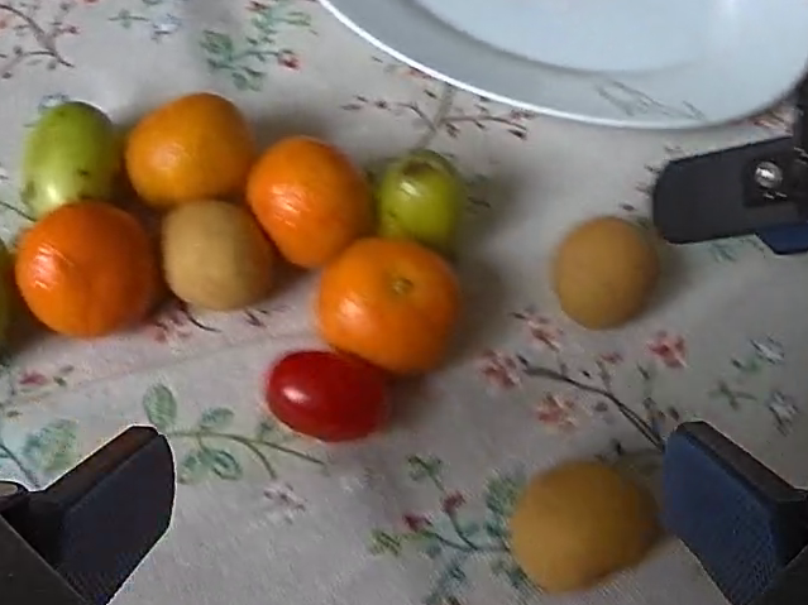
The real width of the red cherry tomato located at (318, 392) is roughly 3 cm.
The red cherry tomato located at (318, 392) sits 20 cm from the camera.
